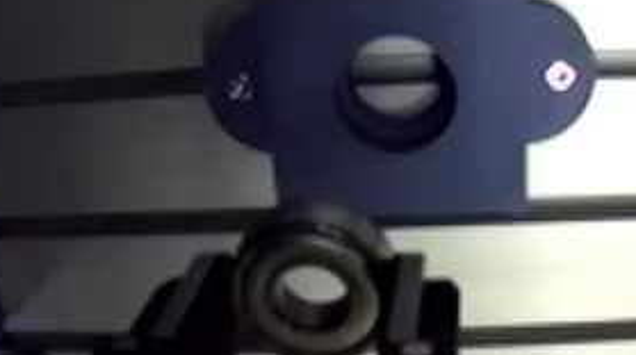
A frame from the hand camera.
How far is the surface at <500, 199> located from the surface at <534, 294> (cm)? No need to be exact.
6 centimeters
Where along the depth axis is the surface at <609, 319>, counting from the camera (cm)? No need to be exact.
30 centimeters
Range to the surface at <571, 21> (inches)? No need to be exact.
10 inches
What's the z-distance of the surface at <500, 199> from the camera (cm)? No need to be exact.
25 centimeters
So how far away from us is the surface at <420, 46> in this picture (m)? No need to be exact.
0.26 meters
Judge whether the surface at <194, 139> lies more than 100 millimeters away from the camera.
yes
